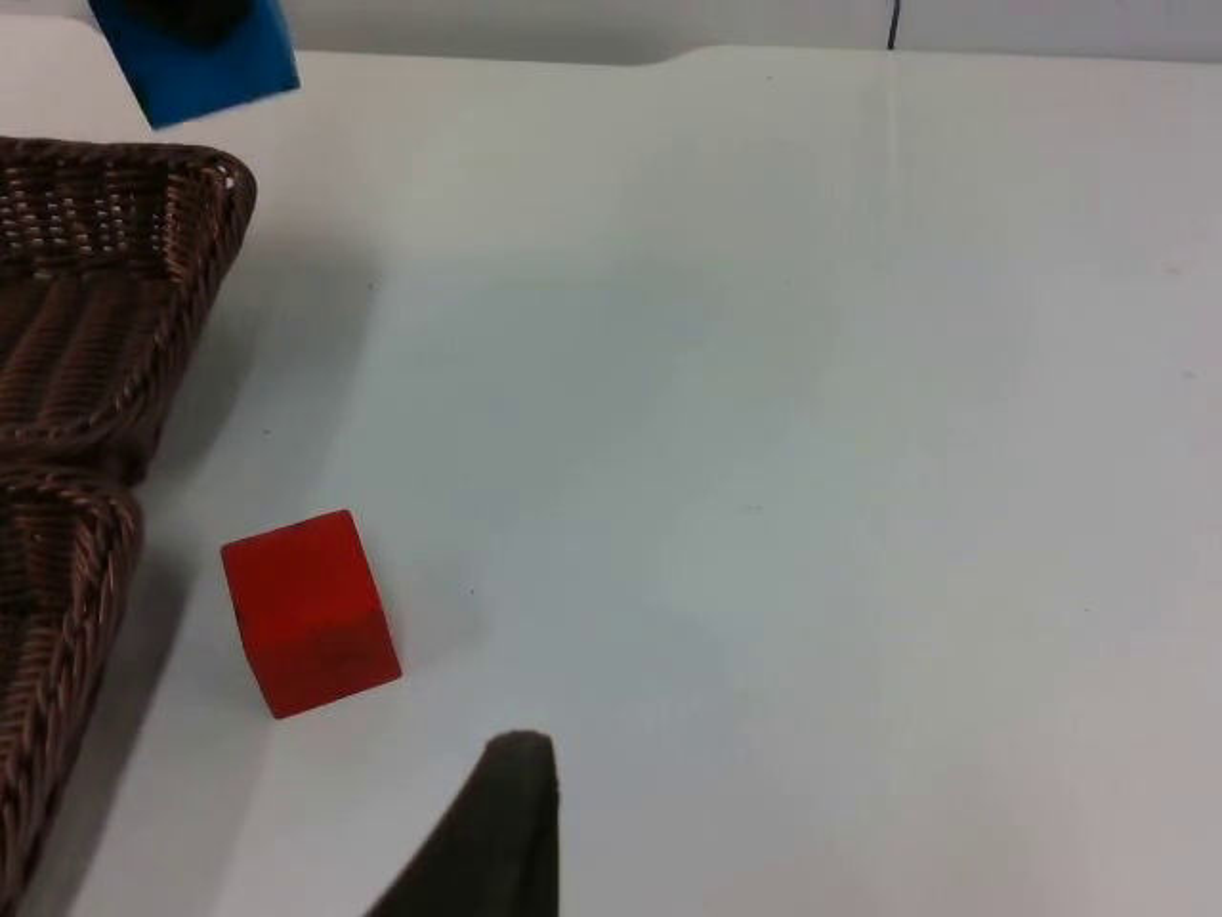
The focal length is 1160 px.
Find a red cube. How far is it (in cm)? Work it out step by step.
Position in the image: (310, 612)
Edge pixels: (280, 528), (338, 700)
Span in pixels = sqrt((338 - 280)^2 + (700 - 528)^2) = 182 px
Physical span ≈ 6.7 cm
Depth = focal length * physical span / span in pixels = 1160 * 6.7 / 182 = 42.7 cm
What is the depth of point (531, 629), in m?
0.45
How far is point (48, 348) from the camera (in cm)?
53.9
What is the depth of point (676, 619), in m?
0.45
